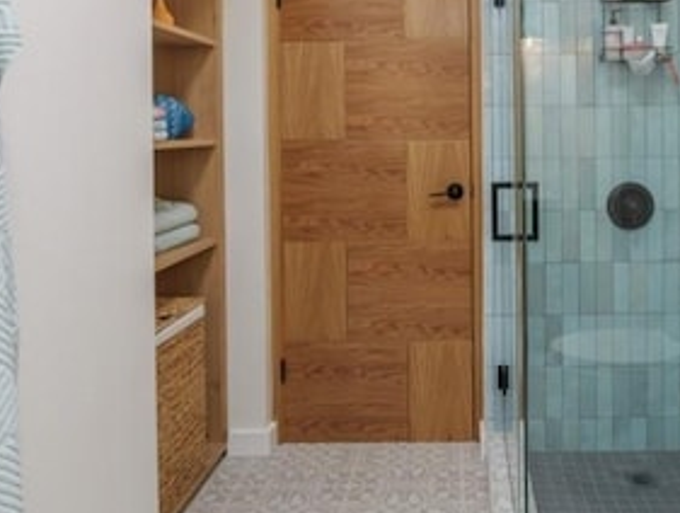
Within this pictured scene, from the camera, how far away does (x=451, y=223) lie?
2.77 m

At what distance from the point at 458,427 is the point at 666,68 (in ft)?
5.13

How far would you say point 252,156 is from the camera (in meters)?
2.76

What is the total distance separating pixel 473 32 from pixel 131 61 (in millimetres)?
1382

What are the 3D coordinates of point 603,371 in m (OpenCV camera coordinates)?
(0.80, 0.35, 2.21)

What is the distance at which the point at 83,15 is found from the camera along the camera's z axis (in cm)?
146

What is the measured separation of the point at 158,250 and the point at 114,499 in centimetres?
86

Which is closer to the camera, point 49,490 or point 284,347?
point 49,490

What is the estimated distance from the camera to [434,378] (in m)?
2.88

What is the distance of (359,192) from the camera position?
281cm

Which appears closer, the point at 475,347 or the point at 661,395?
the point at 661,395

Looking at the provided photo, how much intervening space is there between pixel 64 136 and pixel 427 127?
1.55m

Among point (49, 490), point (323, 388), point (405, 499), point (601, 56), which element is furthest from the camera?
point (323, 388)

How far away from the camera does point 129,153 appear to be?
1686mm

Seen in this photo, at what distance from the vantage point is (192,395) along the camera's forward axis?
8.52ft

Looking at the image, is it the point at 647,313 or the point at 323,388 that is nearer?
the point at 647,313

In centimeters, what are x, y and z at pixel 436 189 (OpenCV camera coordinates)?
(37, -25, 275)

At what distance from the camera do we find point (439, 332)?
112 inches

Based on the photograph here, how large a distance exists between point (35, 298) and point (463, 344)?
5.88 ft

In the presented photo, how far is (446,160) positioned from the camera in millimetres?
2728

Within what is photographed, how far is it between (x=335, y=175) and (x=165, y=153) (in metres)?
0.61

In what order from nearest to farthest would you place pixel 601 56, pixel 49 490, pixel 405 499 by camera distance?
pixel 49 490 → pixel 601 56 → pixel 405 499

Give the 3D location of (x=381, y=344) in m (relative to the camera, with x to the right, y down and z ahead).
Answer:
(0.17, 0.32, 2.90)
